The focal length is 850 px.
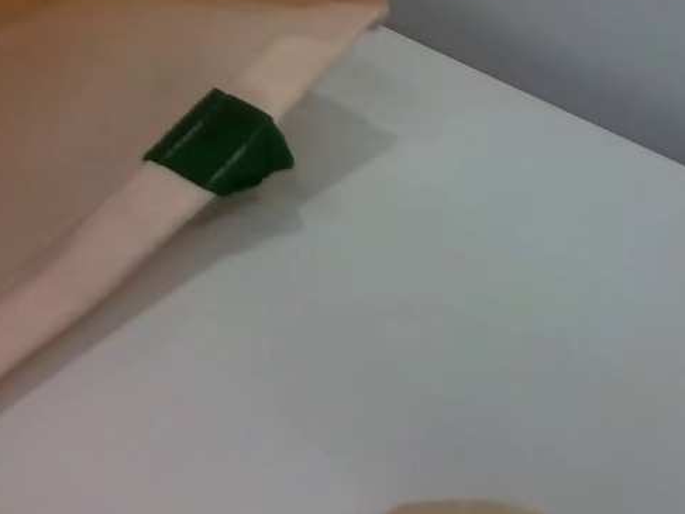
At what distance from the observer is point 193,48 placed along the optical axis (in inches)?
15.04

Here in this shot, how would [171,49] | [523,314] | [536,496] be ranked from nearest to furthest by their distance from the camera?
[536,496] → [523,314] → [171,49]

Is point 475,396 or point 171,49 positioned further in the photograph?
point 171,49

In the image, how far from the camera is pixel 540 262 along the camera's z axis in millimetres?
352

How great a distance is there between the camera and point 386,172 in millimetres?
380

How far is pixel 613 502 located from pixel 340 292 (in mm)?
123

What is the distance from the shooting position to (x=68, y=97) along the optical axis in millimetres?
377

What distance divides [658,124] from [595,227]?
87 mm

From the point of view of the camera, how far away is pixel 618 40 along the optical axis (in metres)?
0.41

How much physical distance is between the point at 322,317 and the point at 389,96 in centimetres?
13.8

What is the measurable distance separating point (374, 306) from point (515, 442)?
0.07 m

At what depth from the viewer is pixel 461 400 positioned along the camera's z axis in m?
0.31

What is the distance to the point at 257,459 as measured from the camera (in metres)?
0.29

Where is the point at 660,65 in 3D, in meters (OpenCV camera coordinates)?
(0.150, -0.090, 0.399)

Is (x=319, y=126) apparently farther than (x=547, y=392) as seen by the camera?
Yes

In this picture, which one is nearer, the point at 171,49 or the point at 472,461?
the point at 472,461

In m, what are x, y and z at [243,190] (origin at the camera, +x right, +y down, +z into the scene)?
(-0.043, -0.029, 0.367)

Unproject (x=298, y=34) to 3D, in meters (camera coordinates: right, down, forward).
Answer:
(-0.019, -0.097, 0.368)

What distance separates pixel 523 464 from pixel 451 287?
3.02 inches

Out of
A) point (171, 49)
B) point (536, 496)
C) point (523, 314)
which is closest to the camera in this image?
point (536, 496)

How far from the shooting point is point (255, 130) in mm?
335

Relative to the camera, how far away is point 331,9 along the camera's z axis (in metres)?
0.37

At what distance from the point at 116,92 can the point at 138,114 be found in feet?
0.07
